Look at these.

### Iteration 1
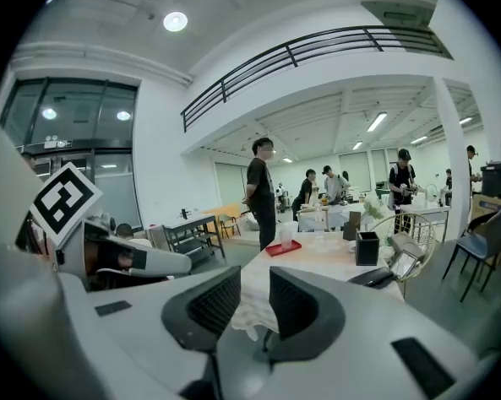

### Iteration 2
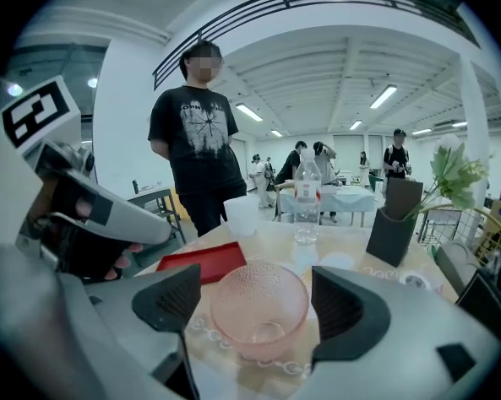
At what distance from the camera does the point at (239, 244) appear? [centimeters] About 33 cm from the camera.
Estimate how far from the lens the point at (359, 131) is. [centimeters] Close to 384 cm.
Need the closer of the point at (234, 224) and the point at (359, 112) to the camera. I'd say the point at (234, 224).
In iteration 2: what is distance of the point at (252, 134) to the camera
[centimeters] The camera is 485 cm from the point at (252, 134).
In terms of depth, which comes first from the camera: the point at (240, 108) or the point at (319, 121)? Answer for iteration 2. I'd say the point at (240, 108).
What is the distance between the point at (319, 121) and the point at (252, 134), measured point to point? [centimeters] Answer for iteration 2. Straight line: 264 cm.
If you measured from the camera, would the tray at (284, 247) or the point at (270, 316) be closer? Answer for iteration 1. The point at (270, 316), I think.
